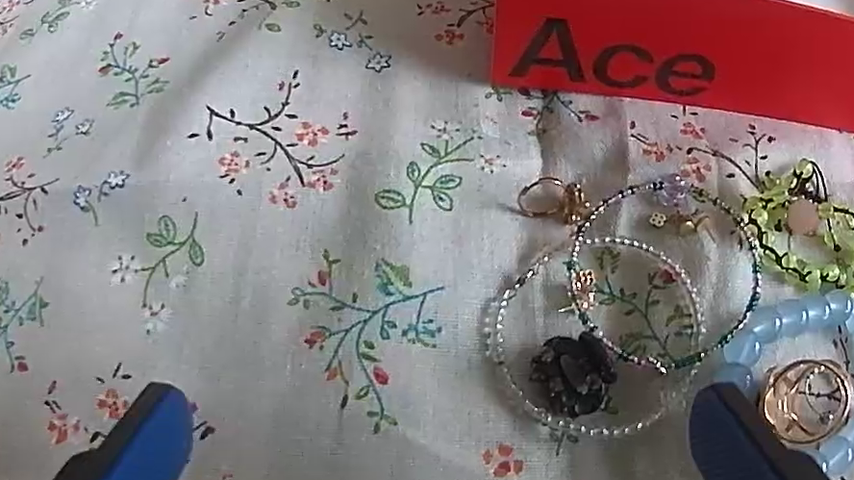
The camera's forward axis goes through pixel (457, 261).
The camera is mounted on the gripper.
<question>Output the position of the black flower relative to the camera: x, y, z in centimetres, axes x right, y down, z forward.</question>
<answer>(3.6, 4.1, 15.5)</answer>
